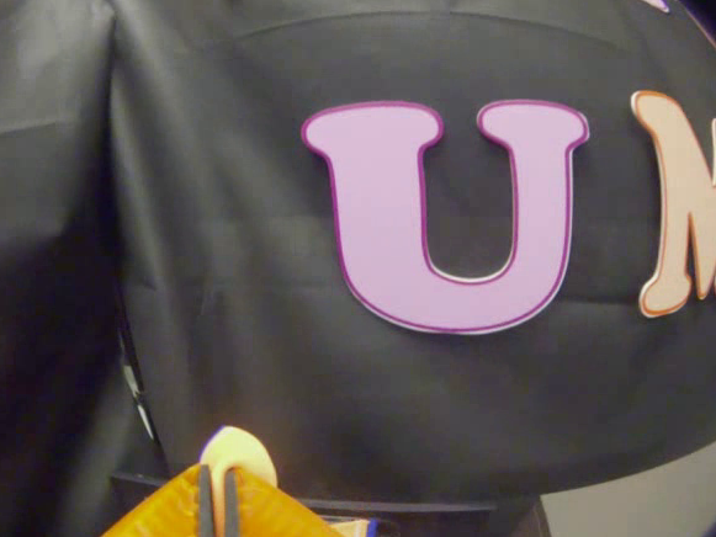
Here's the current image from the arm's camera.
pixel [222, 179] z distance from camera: 17.5 in
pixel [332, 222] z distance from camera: 18.3 in
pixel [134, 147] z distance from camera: 14.8 in
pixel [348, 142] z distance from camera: 17.0 in
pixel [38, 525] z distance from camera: 10.1 in
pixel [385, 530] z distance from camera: 10.6 in
